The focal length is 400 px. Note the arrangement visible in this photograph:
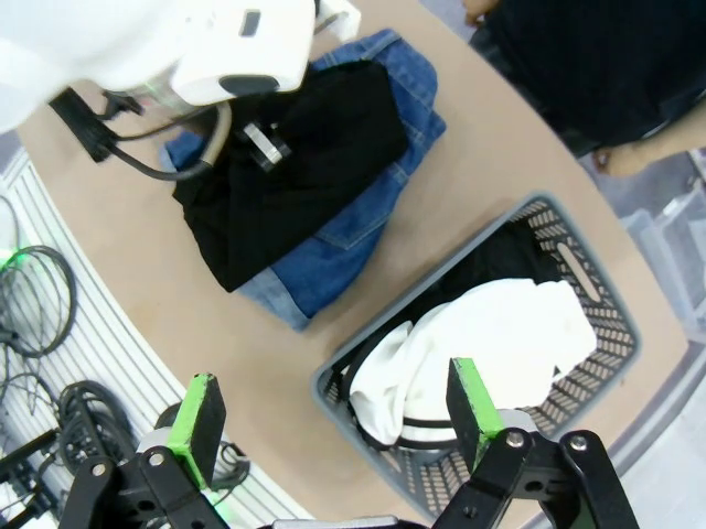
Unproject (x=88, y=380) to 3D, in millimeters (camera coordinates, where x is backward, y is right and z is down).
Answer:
(-633, -504, 204)

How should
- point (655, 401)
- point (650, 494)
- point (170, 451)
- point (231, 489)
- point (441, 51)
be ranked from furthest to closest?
1. point (655, 401)
2. point (650, 494)
3. point (231, 489)
4. point (441, 51)
5. point (170, 451)

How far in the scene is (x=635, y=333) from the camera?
353 millimetres

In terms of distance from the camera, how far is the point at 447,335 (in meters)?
0.354

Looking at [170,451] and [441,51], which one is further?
[441,51]

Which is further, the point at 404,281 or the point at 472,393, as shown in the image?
the point at 404,281

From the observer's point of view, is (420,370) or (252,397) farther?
(252,397)

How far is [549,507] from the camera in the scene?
8.9cm

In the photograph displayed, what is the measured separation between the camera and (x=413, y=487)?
383mm

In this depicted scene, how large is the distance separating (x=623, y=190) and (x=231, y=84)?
1645mm

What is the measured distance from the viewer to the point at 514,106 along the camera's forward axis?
478 mm

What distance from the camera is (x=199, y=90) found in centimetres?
19.6

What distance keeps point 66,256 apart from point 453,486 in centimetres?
75.2

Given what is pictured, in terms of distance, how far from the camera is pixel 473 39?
63.8cm

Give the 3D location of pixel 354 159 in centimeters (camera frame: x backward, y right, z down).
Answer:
(-41.0, 0.2, -12.0)

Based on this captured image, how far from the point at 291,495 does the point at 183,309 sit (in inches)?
11.44

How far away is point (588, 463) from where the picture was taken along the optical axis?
3.13 inches

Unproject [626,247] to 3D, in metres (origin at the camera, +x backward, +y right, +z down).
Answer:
(-0.478, 0.387, -0.038)

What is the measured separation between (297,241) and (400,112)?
187 millimetres

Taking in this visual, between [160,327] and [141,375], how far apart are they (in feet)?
0.718

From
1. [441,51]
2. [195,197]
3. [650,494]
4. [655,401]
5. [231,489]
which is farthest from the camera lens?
[655,401]

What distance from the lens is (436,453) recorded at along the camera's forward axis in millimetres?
477

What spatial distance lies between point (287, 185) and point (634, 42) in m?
0.487
